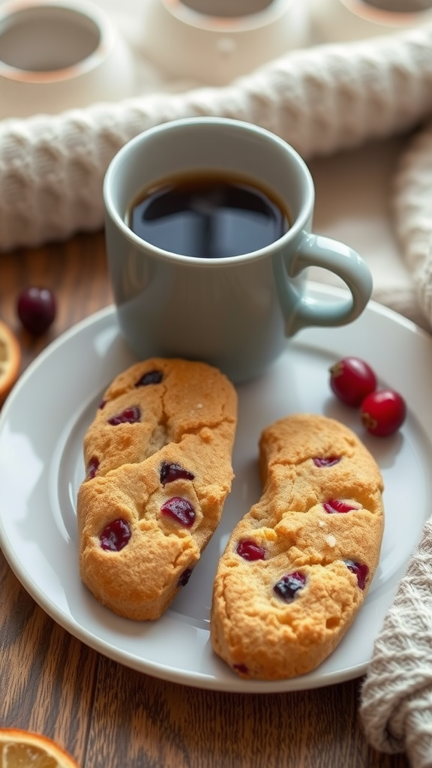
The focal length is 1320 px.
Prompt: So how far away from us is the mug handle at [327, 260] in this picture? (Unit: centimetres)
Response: 51.7 cm

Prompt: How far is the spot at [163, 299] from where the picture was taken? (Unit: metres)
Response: 0.522 m

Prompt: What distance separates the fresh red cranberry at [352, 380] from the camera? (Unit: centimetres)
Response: 54.3 cm

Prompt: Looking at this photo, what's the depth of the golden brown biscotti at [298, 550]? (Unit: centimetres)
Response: 47.4 cm

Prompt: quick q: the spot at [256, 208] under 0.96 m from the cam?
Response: Yes

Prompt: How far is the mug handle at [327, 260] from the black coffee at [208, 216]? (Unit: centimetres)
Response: 6.5 cm

